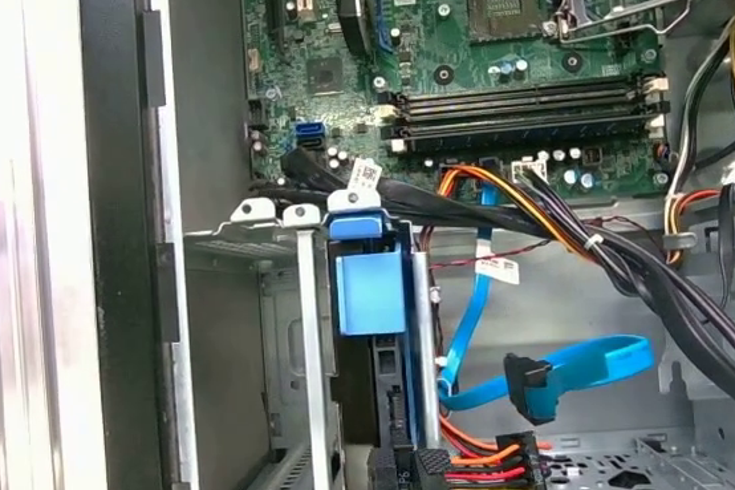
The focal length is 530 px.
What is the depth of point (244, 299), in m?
0.300
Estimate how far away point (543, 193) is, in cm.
26.3
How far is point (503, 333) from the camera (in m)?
0.325
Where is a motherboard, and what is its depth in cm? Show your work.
Position in the image: (418, 59)
Edge pixels: (247, 71), (660, 71)
Span in the image = 660 - 247 = 413 px
Actual span ≈ 24.3 cm
Distance from the camera = focal length · actual span / span in the image = 530 · 24.3 / 413 = 31.2 cm
